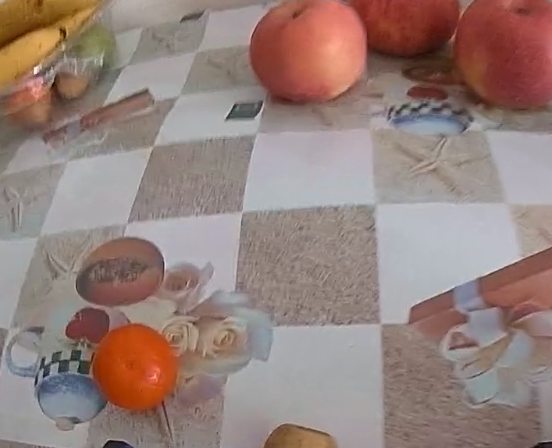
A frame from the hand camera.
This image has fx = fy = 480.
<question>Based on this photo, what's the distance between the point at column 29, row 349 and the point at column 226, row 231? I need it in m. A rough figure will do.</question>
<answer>Measured point to point, the point at column 29, row 349 and the point at column 226, row 231 are 0.13 meters apart.</answer>
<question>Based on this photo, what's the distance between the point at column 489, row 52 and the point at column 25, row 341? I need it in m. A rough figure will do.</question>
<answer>Measured point to point, the point at column 489, row 52 and the point at column 25, row 341 are 0.31 meters apart.</answer>
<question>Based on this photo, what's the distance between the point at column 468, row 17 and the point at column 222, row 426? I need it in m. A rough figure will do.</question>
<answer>Measured point to point, the point at column 468, row 17 and the point at column 222, row 426 are 0.27 meters apart.</answer>
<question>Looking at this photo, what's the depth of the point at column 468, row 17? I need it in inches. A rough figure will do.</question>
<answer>Seen from the camera, the point at column 468, row 17 lies at a depth of 10 inches.</answer>
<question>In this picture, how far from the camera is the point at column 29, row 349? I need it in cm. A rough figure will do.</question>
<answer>The point at column 29, row 349 appears at a camera distance of 23 centimeters.</answer>
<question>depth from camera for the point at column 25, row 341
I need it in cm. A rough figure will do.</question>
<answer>From the viewpoint of this photo, the point at column 25, row 341 is 24 centimeters away.</answer>
